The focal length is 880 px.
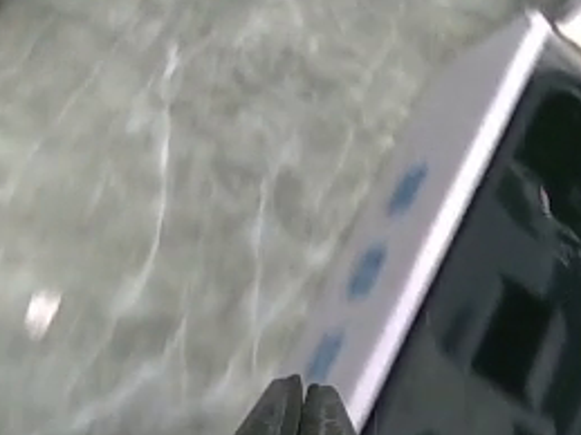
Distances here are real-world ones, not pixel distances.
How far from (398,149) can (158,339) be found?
10.2cm

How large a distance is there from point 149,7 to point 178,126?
37mm

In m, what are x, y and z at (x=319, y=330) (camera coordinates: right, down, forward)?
(0.009, 0.035, 0.265)

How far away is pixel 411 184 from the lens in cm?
26.6

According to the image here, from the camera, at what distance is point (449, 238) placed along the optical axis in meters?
0.24

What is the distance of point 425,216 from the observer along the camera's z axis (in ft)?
0.80

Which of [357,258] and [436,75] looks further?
[436,75]

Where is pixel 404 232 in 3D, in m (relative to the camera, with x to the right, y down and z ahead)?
(0.033, 0.004, 0.250)

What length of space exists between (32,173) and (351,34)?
0.12 m

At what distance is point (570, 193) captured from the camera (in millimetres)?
285

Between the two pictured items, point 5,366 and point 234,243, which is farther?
point 234,243

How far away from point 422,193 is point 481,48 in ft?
0.19

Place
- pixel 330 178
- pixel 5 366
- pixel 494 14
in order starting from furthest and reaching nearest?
pixel 494 14 > pixel 330 178 > pixel 5 366

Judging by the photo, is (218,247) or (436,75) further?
(436,75)

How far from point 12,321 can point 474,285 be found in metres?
0.13

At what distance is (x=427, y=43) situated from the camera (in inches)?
12.50

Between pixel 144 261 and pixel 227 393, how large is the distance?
48 millimetres

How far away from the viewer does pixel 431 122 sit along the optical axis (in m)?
0.28

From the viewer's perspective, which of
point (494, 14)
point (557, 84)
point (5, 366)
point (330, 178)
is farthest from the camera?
point (494, 14)

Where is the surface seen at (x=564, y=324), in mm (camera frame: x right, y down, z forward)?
(85, 33, 267)

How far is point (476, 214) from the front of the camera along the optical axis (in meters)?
0.25

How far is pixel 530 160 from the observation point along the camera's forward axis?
26.7 cm

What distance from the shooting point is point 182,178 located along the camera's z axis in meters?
0.28
